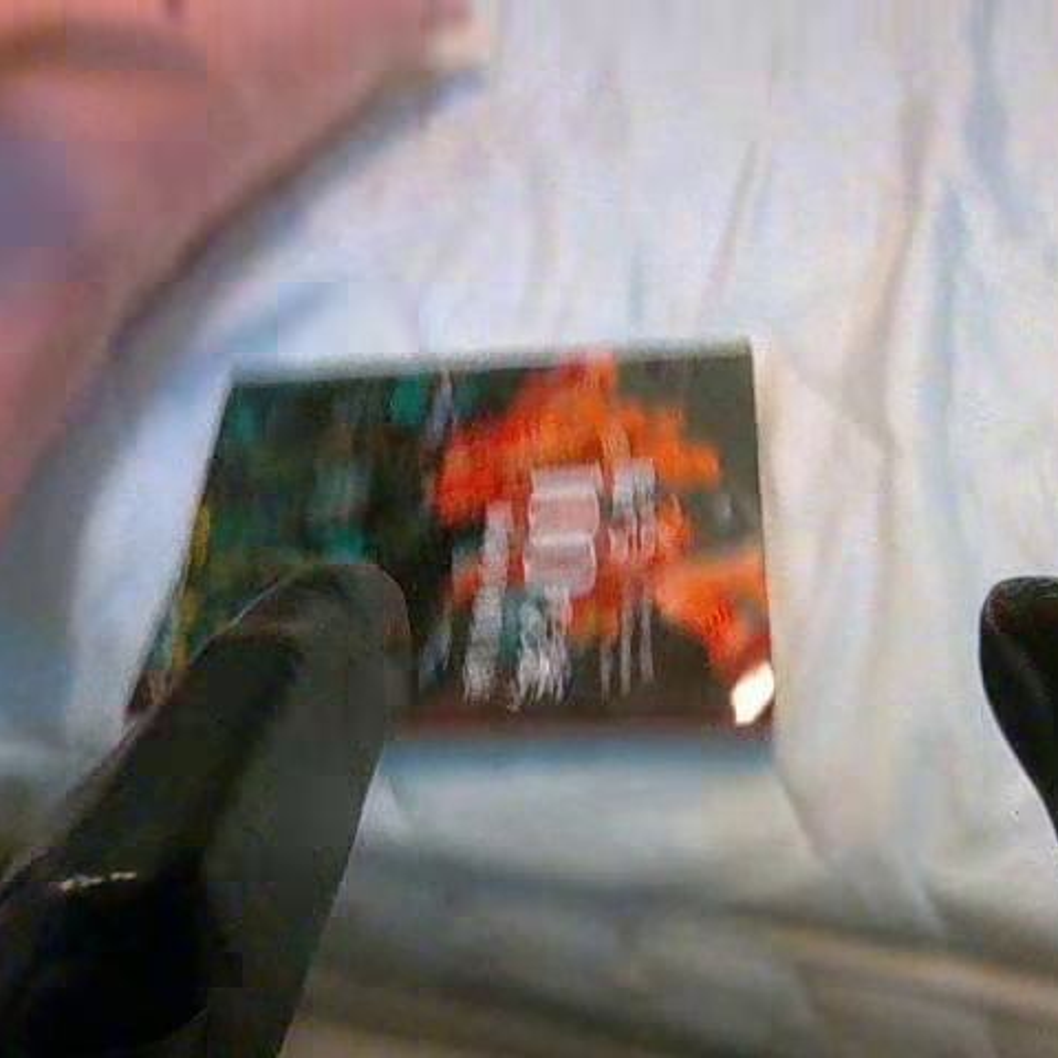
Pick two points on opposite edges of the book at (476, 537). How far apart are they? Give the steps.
True size ~ 19.0 cm
Edges: (192, 537), (761, 537)
Apparent size = 761 - 192 = 569 px
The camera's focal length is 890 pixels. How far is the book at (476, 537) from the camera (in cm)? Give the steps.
Distance from the camera = focal length * true size / apparent size = 890 * 19.0 / 569 = 29.7 cm
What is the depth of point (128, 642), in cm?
30.6
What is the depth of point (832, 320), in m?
0.332
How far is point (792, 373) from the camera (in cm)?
31.9
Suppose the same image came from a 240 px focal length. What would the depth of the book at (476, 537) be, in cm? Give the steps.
Distance from the camera = focal length * true size / apparent size = 240 * 19.0 / 569 = 8.0 cm
